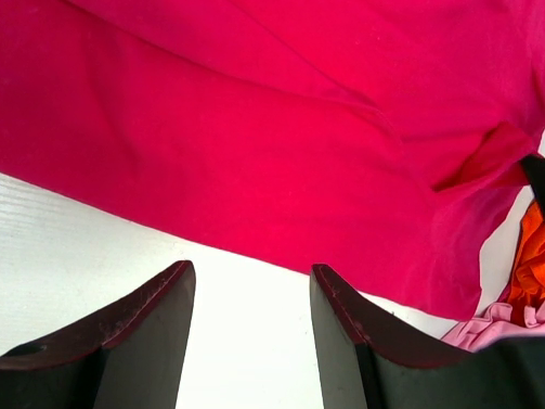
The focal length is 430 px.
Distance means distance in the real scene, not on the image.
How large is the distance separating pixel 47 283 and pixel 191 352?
133 mm

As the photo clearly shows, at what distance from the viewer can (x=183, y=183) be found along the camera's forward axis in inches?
10.31

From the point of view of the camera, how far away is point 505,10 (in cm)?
37.5

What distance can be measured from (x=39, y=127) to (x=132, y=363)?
0.164 metres

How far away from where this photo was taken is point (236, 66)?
247mm

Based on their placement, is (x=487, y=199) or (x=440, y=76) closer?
(x=440, y=76)

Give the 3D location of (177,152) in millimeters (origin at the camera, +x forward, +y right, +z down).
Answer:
(251, -56, -31)

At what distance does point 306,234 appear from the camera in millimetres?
347

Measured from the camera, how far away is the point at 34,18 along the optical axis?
18.6 cm

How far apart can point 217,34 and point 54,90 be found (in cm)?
8.9

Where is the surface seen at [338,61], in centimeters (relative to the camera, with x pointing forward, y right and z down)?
(28.9, 4.5, -9.6)

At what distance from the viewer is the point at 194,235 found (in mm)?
283

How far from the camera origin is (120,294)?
0.271 m

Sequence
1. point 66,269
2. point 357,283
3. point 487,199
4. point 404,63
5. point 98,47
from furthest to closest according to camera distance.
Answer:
point 487,199
point 357,283
point 404,63
point 66,269
point 98,47

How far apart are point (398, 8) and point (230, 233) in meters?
0.197

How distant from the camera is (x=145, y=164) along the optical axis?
0.796 feet

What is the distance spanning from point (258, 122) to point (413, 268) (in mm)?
285

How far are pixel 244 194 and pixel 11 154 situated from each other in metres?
0.141

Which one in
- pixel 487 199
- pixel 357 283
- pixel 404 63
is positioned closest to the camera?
pixel 404 63

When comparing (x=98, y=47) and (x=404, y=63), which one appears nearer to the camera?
(x=98, y=47)

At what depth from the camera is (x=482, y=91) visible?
0.409m

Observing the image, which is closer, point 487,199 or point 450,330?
point 487,199

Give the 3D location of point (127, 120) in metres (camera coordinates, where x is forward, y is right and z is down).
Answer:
(0.227, -0.078, -0.045)
